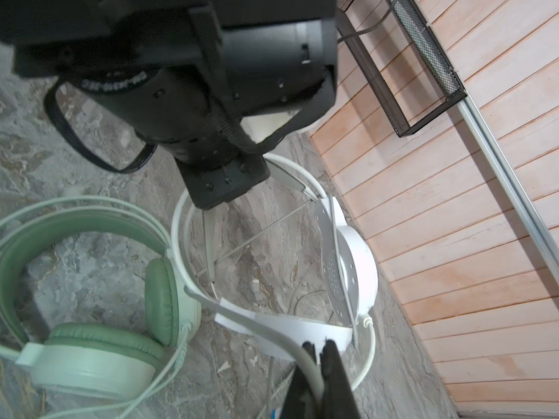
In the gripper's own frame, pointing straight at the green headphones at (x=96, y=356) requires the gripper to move down.
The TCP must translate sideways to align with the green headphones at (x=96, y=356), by 7.5 in left.
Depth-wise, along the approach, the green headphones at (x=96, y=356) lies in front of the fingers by 3.3 in.
